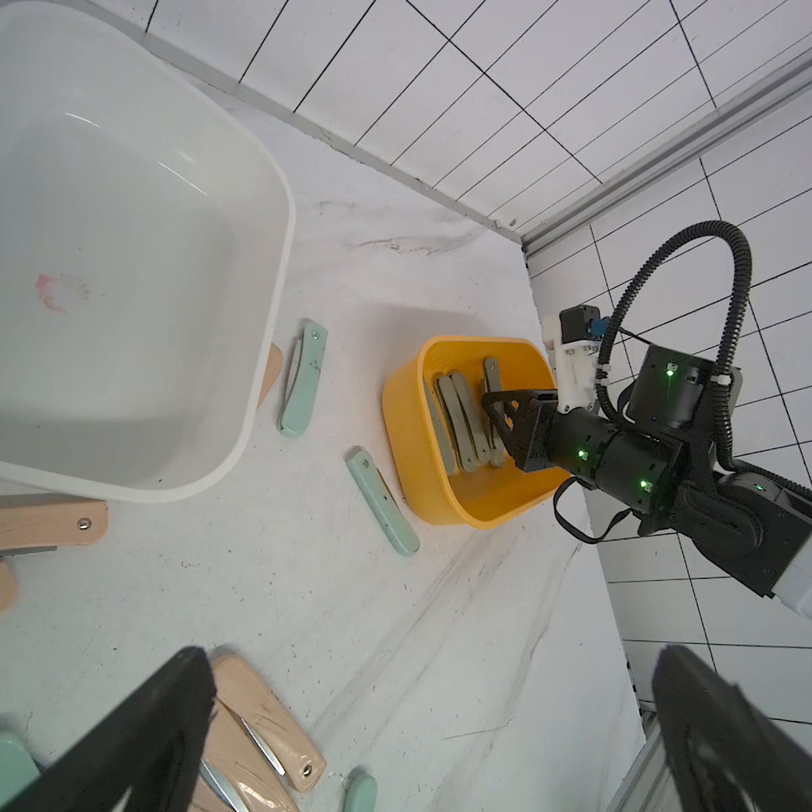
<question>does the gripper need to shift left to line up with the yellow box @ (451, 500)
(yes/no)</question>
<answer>No</answer>
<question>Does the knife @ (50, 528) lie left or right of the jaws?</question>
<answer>Left</answer>
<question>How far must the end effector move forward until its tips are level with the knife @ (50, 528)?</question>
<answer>Approximately 113 mm</answer>
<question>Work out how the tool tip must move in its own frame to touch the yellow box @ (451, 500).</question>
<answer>Right 24 mm; down 141 mm; forward 235 mm</answer>
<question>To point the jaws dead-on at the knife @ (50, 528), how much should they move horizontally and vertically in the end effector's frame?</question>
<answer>Left 184 mm; down 64 mm</answer>
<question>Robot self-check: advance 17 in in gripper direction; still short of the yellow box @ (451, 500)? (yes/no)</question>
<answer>No</answer>
